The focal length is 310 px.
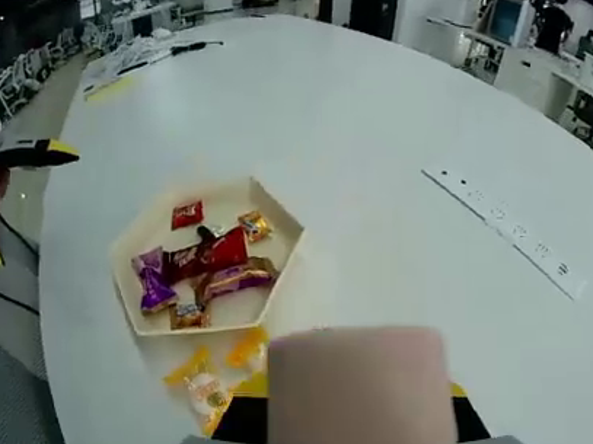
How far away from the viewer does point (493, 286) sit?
290mm

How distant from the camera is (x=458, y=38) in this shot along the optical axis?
251.3 centimetres

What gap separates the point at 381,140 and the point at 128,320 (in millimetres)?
457

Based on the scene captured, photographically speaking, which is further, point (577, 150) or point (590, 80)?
point (590, 80)

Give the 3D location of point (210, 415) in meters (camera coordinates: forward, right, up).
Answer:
(0.208, -0.077, -0.154)

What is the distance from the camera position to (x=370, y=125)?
0.53 m

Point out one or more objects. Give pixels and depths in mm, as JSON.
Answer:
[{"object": "flat white power strip", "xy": [503, 232], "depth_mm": 345}]

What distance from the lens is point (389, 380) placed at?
0.185ft

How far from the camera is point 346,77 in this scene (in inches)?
28.05

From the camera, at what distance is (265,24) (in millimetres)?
1314

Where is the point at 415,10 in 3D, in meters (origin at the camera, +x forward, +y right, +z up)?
(2.181, 0.983, 1.969)

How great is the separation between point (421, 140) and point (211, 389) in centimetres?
49.5

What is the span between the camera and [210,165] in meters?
0.46

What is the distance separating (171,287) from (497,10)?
259.0cm

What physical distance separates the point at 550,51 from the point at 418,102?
167.07 inches

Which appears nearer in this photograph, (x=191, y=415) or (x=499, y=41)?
(x=191, y=415)

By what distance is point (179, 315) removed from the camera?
272mm

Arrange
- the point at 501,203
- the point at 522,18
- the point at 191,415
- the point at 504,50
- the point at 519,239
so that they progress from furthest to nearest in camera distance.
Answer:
the point at 504,50 > the point at 522,18 > the point at 501,203 > the point at 519,239 > the point at 191,415
